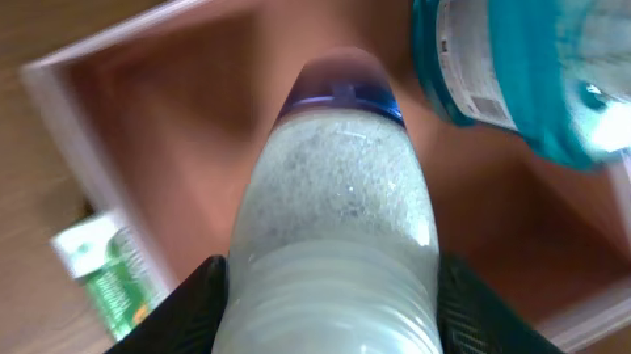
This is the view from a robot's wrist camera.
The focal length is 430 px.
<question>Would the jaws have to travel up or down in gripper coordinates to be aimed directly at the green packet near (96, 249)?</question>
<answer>down</answer>
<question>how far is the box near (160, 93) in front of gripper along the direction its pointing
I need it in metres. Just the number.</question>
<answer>0.150</answer>
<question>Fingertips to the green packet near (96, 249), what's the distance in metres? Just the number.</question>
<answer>0.180</answer>
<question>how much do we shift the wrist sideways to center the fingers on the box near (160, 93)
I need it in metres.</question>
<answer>0.098 to the left</answer>
